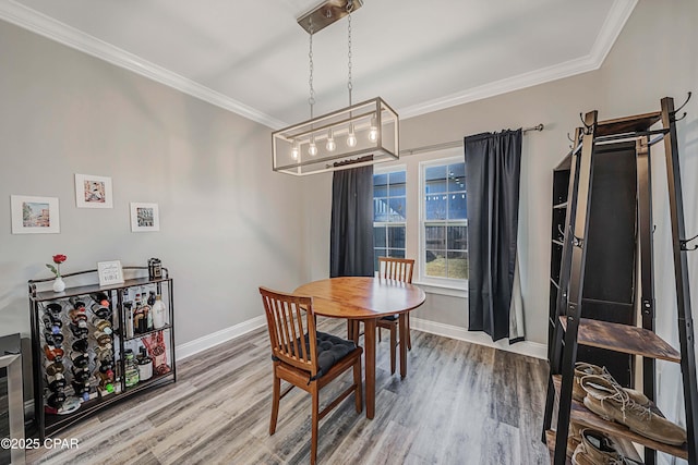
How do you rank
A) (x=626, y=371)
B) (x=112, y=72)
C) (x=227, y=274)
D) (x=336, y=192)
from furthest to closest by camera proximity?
(x=336, y=192), (x=227, y=274), (x=112, y=72), (x=626, y=371)

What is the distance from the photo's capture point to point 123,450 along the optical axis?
1.62 m

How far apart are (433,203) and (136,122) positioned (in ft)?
10.8

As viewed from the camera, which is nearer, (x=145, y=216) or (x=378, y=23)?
(x=378, y=23)

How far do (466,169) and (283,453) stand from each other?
9.91ft

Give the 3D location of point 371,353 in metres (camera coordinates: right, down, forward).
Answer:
(0.16, 0.89, 1.88)

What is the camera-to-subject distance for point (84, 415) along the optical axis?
185 centimetres

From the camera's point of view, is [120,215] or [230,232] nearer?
[120,215]

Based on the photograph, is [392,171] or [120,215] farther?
[392,171]

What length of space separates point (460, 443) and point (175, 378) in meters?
2.39

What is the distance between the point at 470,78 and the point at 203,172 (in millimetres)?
3087

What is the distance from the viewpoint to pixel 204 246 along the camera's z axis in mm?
2939

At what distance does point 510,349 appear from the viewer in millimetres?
2779

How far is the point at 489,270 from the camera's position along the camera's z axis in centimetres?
274

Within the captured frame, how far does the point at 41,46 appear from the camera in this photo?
1.92m

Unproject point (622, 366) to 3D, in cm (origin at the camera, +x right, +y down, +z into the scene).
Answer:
(188, 92, 177)

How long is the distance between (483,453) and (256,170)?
3.59 m

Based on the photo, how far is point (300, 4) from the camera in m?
1.79

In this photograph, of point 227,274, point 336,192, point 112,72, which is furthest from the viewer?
point 336,192

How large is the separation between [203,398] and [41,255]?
1.64 m

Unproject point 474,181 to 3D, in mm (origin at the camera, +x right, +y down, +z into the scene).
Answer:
(1404, -571, 2857)

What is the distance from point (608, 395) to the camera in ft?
3.59

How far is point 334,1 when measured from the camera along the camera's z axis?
1720 millimetres
